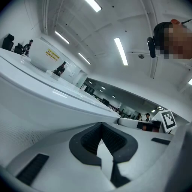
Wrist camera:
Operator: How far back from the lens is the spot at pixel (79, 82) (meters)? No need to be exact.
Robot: 5.4
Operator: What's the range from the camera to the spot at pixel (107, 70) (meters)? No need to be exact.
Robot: 4.2
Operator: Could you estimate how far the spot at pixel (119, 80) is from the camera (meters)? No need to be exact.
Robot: 3.3
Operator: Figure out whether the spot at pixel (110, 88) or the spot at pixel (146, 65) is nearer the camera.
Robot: spot at pixel (146, 65)
